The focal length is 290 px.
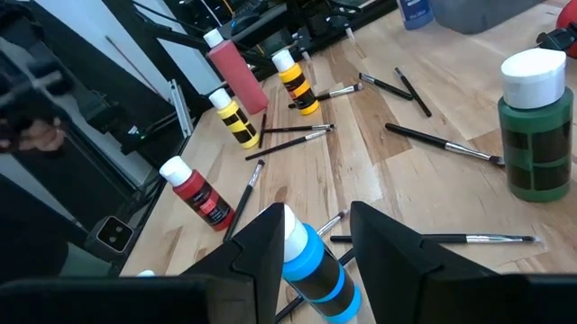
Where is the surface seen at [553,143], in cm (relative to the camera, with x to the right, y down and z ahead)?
(14.9, -1.1, 16.7)

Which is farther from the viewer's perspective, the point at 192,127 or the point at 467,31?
the point at 192,127

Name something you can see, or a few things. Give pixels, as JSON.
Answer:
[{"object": "blue bottle", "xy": [315, 265]}]

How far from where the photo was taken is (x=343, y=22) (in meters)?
0.654

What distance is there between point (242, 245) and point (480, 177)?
23.2 cm

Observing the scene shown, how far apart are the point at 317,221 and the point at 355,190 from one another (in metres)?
0.050

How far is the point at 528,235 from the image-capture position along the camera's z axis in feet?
0.613

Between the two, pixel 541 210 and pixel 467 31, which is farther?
pixel 467 31

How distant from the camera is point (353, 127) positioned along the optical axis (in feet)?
1.232

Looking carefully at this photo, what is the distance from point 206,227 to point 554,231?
0.340m

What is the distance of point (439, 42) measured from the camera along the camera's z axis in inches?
16.92

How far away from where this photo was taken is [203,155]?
1.820 ft

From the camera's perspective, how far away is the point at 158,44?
0.663 meters

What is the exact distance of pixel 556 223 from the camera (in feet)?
0.605

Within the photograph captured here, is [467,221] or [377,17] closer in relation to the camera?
[467,221]

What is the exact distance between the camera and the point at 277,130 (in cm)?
47.2

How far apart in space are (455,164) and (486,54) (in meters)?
0.187

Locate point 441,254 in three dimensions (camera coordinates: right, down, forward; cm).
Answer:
(3.3, 2.1, 6.5)
